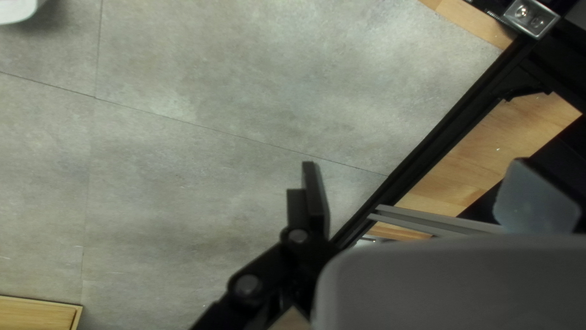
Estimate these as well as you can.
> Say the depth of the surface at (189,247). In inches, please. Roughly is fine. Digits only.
17
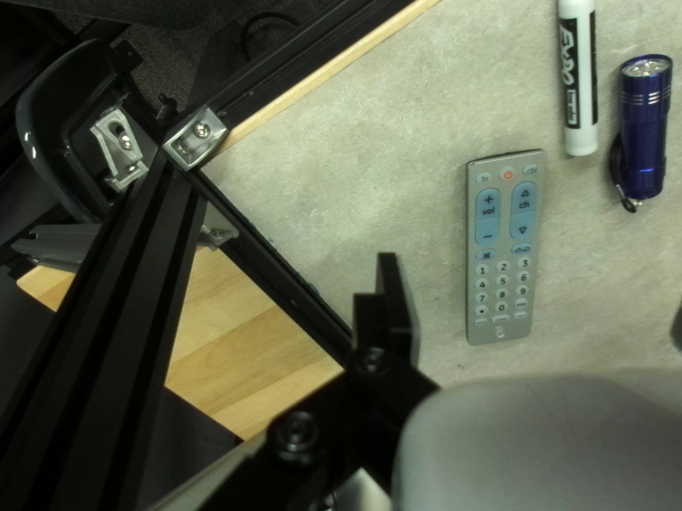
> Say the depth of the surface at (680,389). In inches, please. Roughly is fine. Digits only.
3
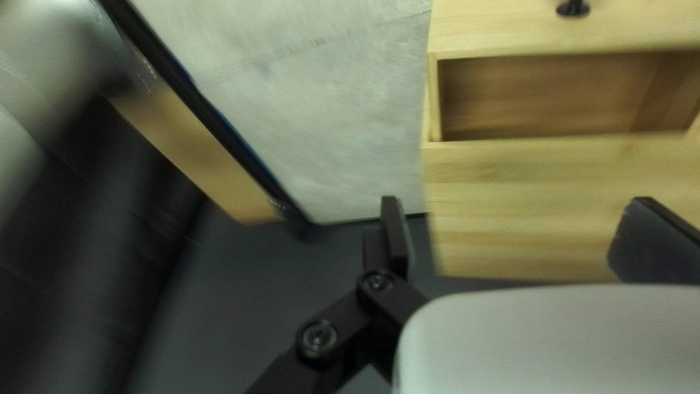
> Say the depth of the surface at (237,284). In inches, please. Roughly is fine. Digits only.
28
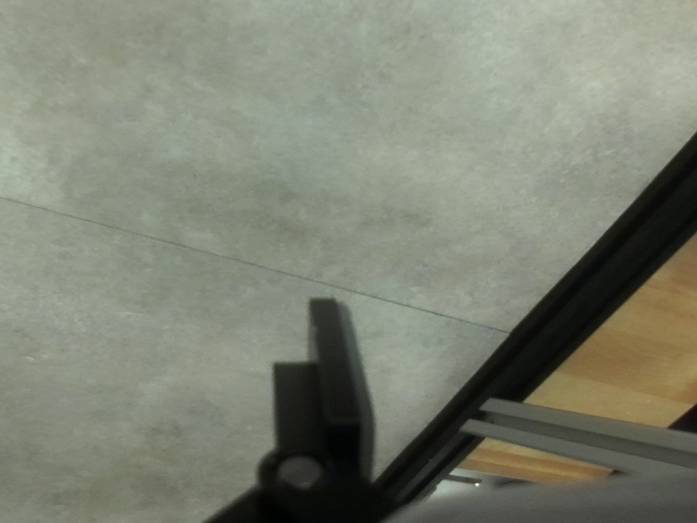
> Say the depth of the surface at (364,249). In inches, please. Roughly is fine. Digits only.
13
